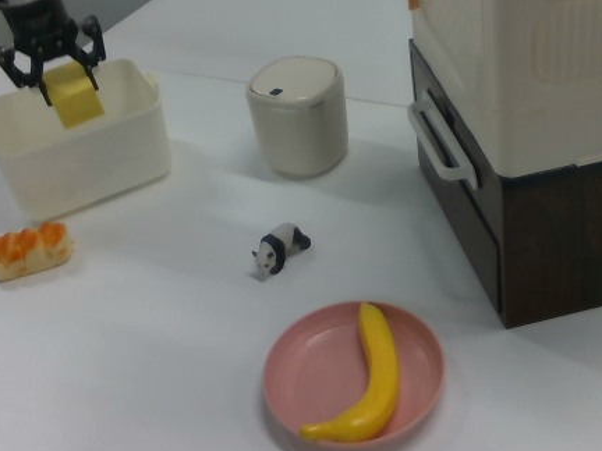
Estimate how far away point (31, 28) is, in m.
1.083
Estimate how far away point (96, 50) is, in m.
1.164
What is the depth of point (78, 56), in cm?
115.3
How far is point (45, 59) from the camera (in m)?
1.143
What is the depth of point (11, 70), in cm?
113.2
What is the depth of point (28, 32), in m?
1.087
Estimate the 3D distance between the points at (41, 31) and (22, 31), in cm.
2.3
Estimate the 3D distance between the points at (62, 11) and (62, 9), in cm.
0.4
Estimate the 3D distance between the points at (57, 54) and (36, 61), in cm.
2.9
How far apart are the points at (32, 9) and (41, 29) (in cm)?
3.2
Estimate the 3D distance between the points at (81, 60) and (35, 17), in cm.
10.6
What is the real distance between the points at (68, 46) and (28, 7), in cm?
8.8
